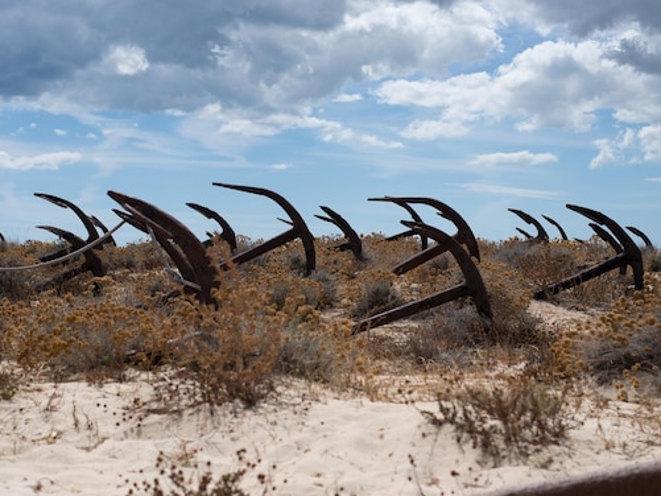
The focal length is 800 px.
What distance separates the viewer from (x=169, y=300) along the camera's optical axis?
23.7 ft

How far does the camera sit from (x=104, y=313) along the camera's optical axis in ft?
20.1

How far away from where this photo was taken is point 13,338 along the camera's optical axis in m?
6.70

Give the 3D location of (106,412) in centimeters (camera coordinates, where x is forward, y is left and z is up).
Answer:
(481, 134, -98)

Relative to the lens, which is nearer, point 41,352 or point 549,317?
point 41,352

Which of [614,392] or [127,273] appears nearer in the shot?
[614,392]

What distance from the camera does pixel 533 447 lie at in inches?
152

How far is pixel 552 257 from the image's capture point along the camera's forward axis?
12.1 meters

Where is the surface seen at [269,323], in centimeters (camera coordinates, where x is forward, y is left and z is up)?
(543, 41, -51)

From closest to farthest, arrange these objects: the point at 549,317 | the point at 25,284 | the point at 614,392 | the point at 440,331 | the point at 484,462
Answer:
the point at 484,462 < the point at 614,392 < the point at 440,331 < the point at 549,317 < the point at 25,284

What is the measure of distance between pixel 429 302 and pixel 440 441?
3.10 m

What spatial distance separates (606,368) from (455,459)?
99.0 inches

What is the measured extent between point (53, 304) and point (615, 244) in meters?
8.05

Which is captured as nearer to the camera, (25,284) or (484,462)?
(484,462)

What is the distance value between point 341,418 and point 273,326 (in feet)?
3.00

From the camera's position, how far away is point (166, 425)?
4.55 m

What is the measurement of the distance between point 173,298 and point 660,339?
4.04m

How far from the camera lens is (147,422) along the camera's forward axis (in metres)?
4.62

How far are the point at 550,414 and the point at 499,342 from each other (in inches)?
139

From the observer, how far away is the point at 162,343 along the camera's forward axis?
5436 millimetres

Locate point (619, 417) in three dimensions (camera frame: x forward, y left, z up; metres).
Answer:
(4.52, -1.63, -0.96)

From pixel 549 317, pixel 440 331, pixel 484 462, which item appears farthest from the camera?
pixel 549 317

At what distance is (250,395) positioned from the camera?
4.72 metres
